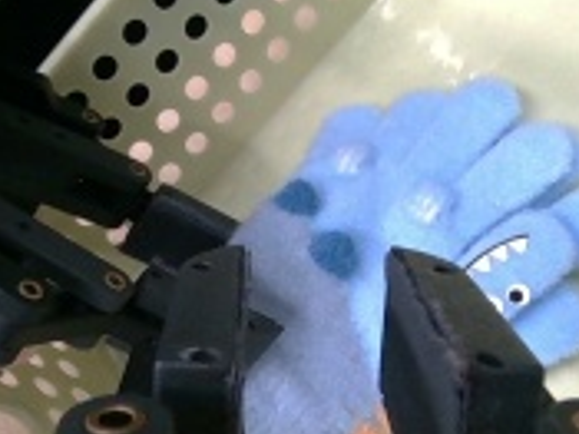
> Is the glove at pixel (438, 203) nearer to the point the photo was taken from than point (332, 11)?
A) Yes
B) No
A
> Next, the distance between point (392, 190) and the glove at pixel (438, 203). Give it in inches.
0.6in.
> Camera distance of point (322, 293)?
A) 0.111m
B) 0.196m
B
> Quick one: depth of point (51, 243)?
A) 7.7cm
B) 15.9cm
B
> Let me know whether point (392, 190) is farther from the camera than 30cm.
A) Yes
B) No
B
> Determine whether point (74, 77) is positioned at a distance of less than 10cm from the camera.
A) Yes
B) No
B
